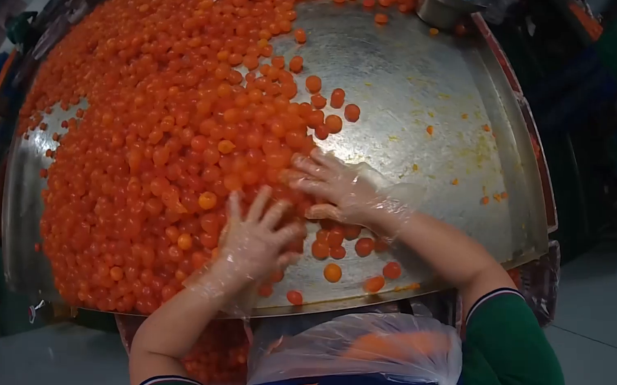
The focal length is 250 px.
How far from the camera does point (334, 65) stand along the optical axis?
0.485 meters

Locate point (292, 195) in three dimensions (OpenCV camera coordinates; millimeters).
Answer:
(-26, 5, 392)

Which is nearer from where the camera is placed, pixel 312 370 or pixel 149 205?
pixel 312 370

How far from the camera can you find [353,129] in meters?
0.458

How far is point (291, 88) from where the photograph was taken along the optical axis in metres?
0.472

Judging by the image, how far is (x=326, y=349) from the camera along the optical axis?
0.679 ft

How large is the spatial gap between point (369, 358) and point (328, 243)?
0.778 feet

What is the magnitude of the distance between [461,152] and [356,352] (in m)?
0.427

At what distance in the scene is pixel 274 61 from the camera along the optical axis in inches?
18.44

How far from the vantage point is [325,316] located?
0.357 m

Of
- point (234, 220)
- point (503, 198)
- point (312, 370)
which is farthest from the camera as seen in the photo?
point (503, 198)

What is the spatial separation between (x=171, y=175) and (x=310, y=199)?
0.817ft

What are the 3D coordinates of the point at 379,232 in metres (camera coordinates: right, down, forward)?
(0.112, 0.061, 0.378)

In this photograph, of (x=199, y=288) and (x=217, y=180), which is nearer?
(x=199, y=288)

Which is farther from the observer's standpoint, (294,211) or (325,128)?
(325,128)

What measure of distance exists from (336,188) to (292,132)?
0.449 feet

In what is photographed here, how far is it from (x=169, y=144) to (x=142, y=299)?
305 mm

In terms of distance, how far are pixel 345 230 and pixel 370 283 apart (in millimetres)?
99

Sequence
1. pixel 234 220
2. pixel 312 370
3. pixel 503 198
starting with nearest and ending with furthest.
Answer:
pixel 312 370
pixel 234 220
pixel 503 198

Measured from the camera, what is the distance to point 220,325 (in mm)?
575

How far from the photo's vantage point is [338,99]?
1.485 feet

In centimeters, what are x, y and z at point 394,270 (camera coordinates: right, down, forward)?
(14.6, 12.9, 39.0)

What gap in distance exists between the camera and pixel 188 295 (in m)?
0.294
